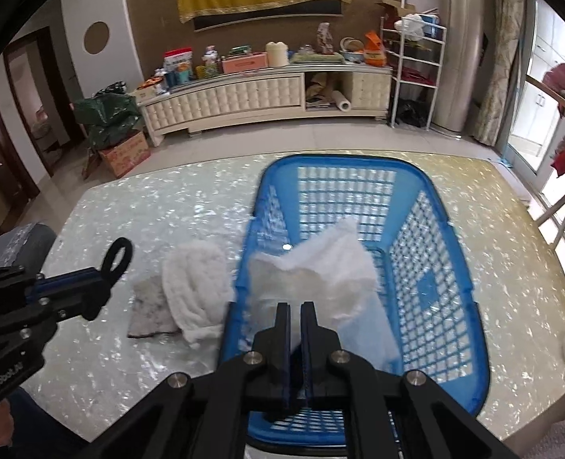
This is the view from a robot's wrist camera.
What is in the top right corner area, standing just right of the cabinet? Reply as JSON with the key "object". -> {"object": "white shelf rack"}
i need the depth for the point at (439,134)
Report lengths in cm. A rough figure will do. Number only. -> 141
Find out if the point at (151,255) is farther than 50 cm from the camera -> no
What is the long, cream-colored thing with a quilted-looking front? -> It is a low cabinet with various items on top.
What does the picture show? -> A blue plastic basket holding white, cloth-like material sits on a shiny patterned table in a room, with black gripper parts in front.
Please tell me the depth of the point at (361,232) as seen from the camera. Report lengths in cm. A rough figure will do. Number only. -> 30
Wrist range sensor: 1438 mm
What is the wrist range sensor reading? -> 1438 mm
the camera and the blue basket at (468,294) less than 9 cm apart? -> no
